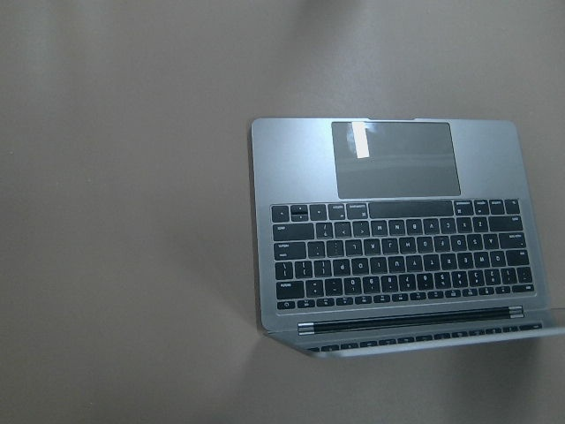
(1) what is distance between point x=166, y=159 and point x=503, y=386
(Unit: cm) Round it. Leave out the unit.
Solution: 41
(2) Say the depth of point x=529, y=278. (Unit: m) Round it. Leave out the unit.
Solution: 0.43
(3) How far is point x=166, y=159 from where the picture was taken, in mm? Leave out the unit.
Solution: 405
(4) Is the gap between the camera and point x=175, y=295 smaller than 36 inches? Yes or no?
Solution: yes
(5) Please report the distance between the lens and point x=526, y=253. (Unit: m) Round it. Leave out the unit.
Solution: 0.44
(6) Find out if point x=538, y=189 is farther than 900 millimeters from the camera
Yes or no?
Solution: no
